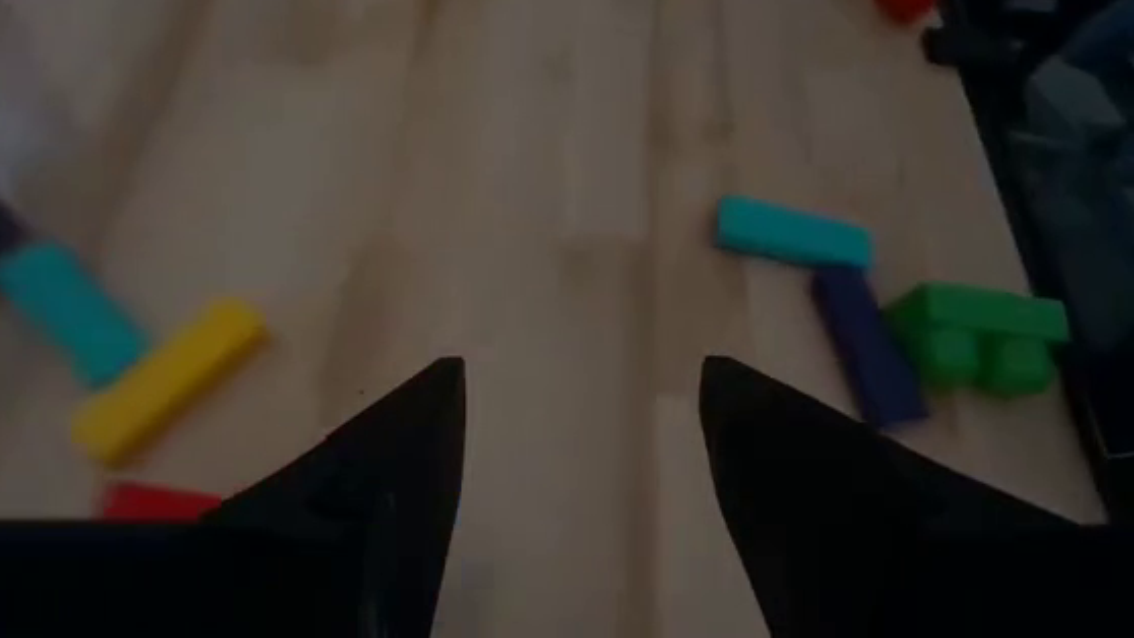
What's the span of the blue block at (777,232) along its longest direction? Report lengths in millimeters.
75 millimeters
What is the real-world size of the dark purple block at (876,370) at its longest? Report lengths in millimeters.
75 millimeters
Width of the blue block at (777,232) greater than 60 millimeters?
no
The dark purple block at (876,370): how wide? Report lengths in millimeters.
25 millimeters
